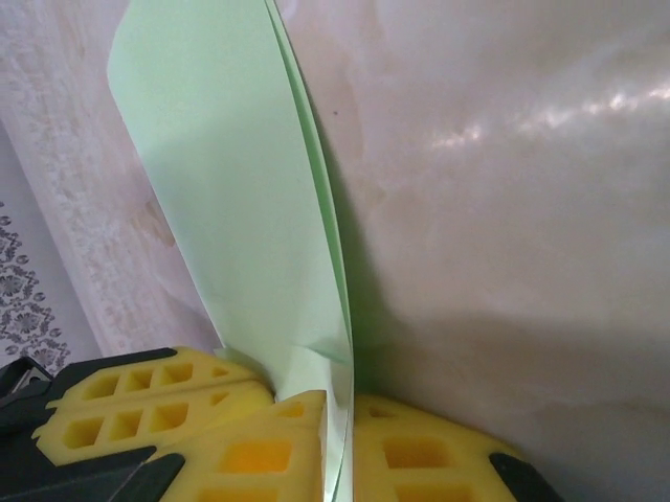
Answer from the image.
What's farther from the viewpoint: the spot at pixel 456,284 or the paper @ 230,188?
The paper @ 230,188 is the more distant one.
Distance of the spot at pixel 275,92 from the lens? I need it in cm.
About 8.1 centimeters from the camera.
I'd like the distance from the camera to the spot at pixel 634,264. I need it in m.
The depth is 0.045 meters.
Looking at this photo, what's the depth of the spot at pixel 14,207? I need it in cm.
The depth is 58.2 centimeters.
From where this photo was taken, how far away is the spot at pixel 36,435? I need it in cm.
Looks like 11.5 centimeters.
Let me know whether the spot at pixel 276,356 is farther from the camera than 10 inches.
No.
